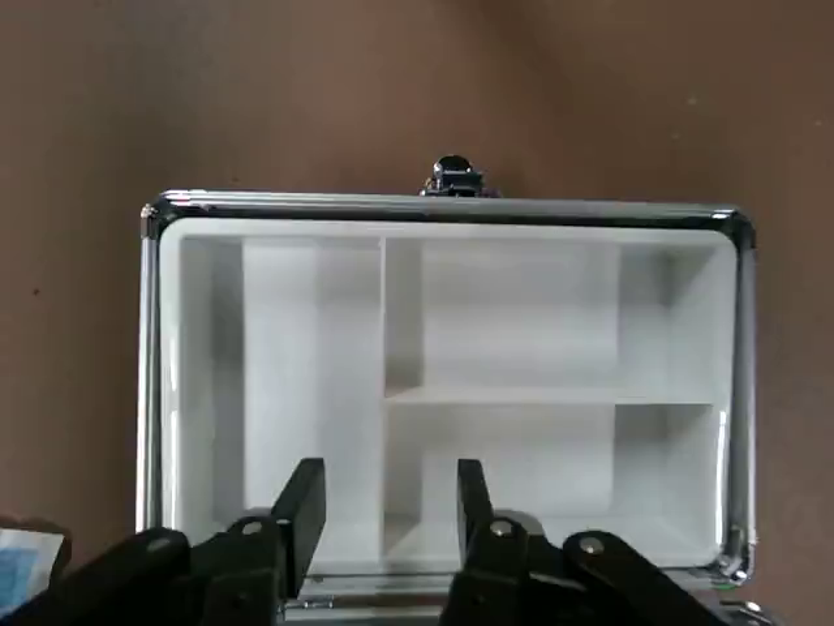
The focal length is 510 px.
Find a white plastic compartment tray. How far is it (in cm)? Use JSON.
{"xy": [560, 355], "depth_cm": 23.2}
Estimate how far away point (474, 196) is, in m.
0.21
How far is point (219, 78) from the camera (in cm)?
31.4
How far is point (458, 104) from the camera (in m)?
0.32
